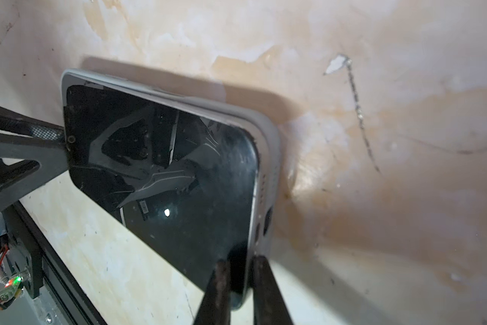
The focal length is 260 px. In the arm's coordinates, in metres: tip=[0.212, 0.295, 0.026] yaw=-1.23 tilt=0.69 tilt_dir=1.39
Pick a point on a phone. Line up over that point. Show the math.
Phone: at (187, 185)
Where the gripper would land: (237, 271)
Offset right in the image: about -0.024 m
Offset up in the image: about 0.025 m
Image right, in the arm's axes = (cos(yaw), sin(yaw)) = (cos(-1.23), sin(-1.23)) = (0.334, -0.942)
Image up, in the arm's axes = (-sin(yaw), cos(yaw)) = (0.942, 0.334)
Move = offset right * image right + offset up * image up = -0.024 * (0.334, -0.942) + 0.025 * (0.942, 0.334) = (0.016, 0.031) m
Target = tip + move = (0.212, 0.295) + (0.016, 0.031) = (0.228, 0.326) m
Length of the move = sqrt(0.016^2 + 0.031^2) = 0.035 m
Lined up before the move (within 0.02 m)? 0.035 >= 0.02, so no
